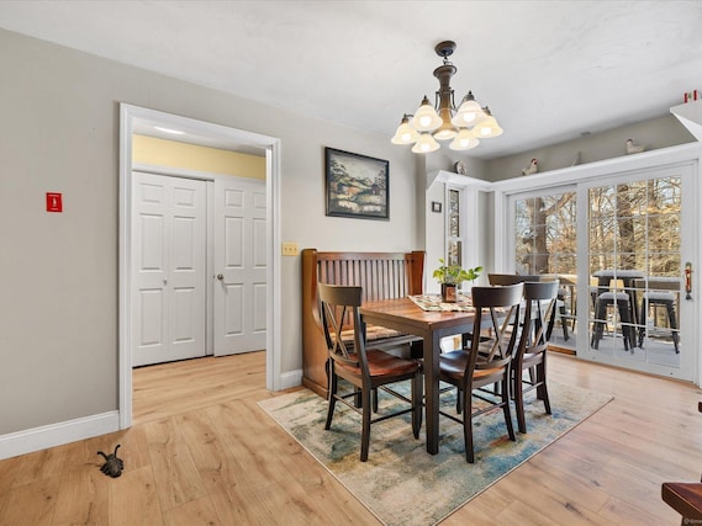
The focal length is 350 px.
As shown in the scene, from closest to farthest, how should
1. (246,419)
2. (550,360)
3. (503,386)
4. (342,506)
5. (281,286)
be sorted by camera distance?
(342,506)
(503,386)
(246,419)
(281,286)
(550,360)

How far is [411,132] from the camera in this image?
6.95ft

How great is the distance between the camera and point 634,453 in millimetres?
1965

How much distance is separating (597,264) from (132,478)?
4.38 meters

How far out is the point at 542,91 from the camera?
108 inches

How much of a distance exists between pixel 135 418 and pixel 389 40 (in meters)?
3.04

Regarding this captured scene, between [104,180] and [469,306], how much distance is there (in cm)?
258

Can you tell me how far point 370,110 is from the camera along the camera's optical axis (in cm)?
308

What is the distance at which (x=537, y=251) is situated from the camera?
4326 millimetres

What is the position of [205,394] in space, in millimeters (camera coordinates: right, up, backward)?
(-1214, -1101, -2906)

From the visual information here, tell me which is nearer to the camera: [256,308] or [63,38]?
[63,38]

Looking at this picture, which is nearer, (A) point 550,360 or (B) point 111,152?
(B) point 111,152

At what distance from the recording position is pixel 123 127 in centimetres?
231

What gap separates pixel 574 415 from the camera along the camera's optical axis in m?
2.44

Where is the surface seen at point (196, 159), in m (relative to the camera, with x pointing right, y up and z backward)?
(-1.74, 1.17, -3.94)

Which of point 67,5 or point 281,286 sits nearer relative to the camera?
point 67,5

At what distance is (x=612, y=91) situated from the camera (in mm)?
2750

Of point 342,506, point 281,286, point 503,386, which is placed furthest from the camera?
point 281,286

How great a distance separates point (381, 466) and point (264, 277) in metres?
2.93

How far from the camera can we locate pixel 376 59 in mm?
2313

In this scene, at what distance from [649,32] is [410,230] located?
243 centimetres

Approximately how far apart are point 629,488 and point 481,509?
30.9 inches

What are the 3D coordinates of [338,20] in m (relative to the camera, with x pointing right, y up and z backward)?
(-0.07, 1.35, -1.93)
